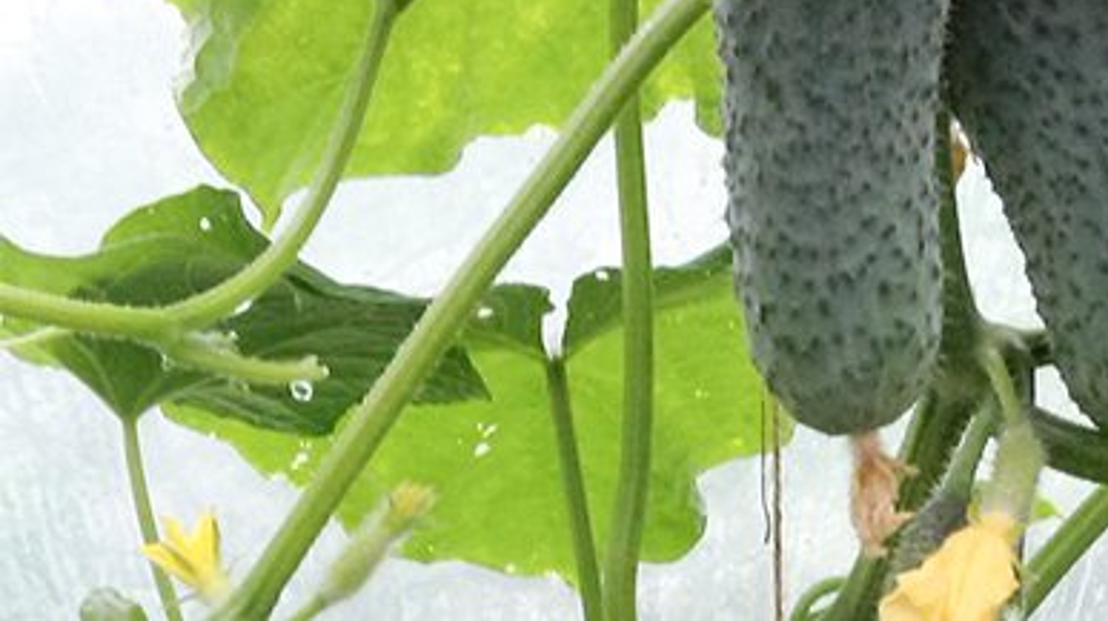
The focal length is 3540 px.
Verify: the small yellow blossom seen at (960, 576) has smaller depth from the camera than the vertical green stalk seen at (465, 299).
Yes.
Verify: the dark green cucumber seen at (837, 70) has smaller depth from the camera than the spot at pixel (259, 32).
Yes.
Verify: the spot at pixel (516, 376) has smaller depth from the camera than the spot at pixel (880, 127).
No.
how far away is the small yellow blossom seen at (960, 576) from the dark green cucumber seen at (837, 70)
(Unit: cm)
8.1
